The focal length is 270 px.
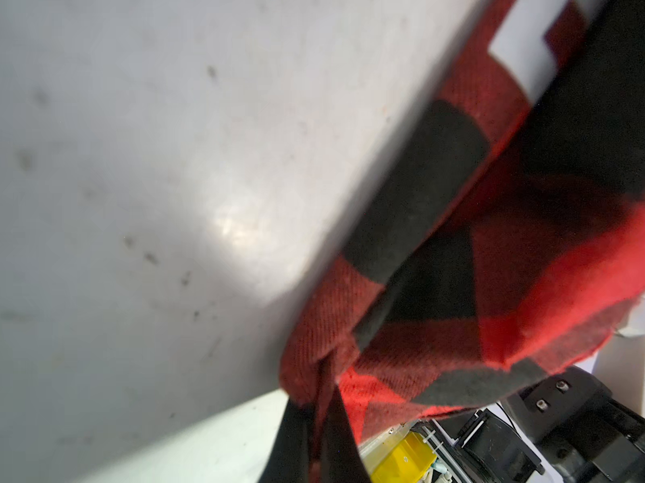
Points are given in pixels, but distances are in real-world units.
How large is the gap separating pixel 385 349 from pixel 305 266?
1.50 inches

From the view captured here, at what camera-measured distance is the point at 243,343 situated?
0.226 ft

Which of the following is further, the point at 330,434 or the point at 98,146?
the point at 330,434

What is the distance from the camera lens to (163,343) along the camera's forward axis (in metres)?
0.053

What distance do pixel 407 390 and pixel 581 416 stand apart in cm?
23.7

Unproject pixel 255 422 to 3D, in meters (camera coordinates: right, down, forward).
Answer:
(-0.025, 0.063, 0.101)

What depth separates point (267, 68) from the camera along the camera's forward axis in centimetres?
3.6

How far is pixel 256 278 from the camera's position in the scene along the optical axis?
5.8cm

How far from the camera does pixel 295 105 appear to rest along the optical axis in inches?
1.61

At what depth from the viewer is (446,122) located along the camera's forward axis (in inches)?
2.09

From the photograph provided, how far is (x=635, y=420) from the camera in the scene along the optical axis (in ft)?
0.670

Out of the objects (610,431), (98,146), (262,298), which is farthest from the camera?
(610,431)

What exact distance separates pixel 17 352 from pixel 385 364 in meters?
0.080

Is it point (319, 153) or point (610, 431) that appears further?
point (610, 431)

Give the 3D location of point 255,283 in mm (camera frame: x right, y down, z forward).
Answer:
(-15, 8, 59)

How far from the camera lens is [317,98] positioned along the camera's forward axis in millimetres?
42

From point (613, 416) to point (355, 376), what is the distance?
260 millimetres
